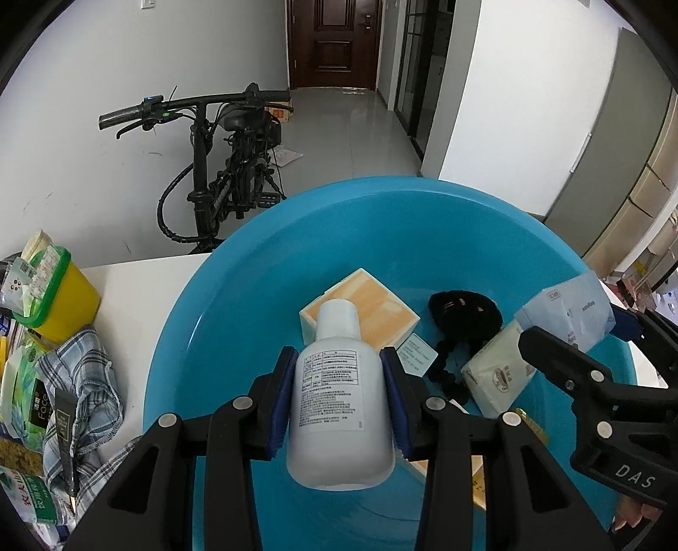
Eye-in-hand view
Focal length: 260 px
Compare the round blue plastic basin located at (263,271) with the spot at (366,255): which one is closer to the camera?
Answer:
round blue plastic basin located at (263,271)
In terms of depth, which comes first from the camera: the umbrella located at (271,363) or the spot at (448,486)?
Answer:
Umbrella not visible.
